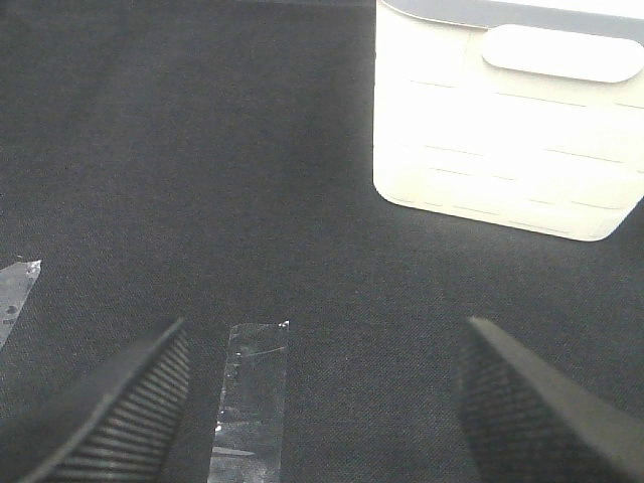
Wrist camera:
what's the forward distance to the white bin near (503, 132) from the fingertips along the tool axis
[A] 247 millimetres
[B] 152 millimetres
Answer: A
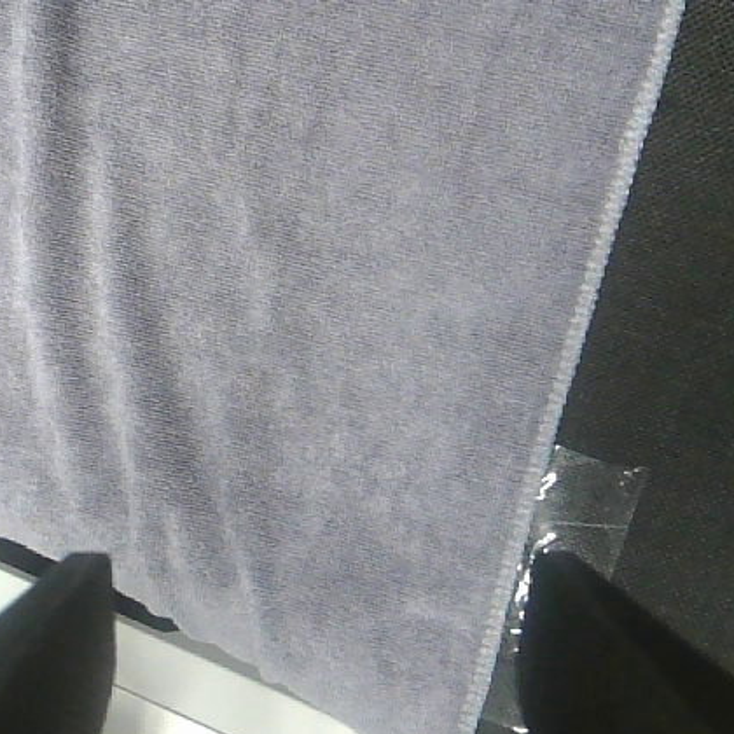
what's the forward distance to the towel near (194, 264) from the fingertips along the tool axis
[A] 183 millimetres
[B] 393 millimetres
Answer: A
